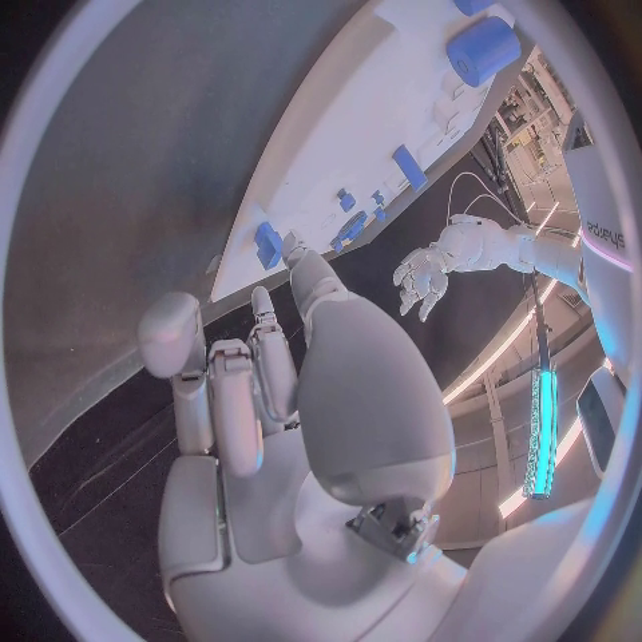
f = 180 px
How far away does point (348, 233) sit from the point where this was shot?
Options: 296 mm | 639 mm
296 mm
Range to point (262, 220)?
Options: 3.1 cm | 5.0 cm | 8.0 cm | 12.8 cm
12.8 cm
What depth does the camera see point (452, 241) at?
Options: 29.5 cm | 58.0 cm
29.5 cm
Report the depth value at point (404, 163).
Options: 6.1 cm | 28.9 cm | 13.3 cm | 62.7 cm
13.3 cm
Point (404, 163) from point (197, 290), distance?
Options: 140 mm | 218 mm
218 mm
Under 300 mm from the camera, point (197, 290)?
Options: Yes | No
Yes
